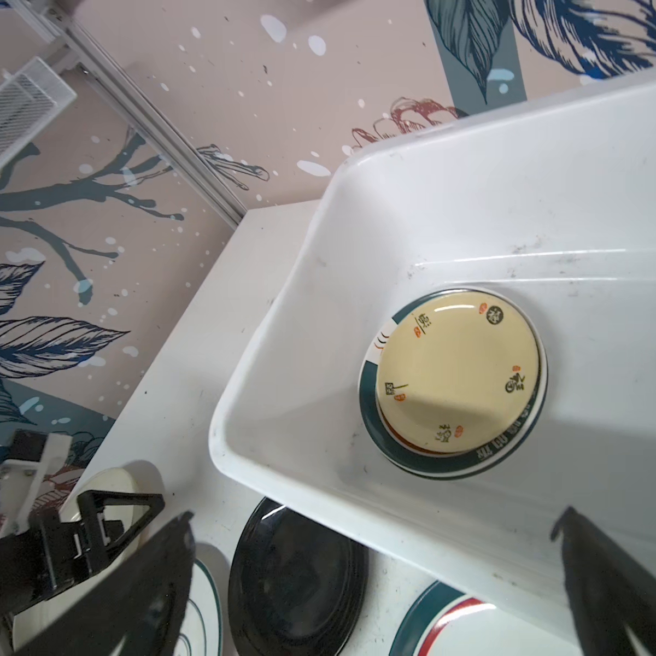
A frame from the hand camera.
1. Please report the left/right offset of the teal-rimmed plate at pixel (433, 466) from the gripper. [mm] Roughly is fine.
Right: 48 millimetres.
2. Is the separation between the cream plate at pixel (458, 370) and the tool tip below 500 millimetres? (Y/N)
Y.
3. find the forward offset of the teal-rimmed plate at pixel (433, 466) from the fingertips along the gripper's axis
[mm] Roughly is fine.
162 millimetres.
